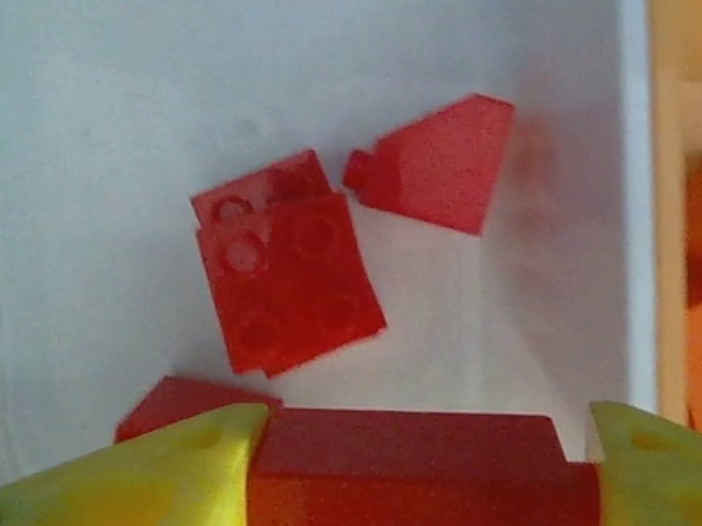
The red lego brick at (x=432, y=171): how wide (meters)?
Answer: 0.028 meters.
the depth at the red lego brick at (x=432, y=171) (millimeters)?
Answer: 158 millimeters.
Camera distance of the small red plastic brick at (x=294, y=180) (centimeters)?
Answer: 16.5 centimeters.
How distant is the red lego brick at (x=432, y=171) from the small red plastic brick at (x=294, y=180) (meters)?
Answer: 0.034 meters.
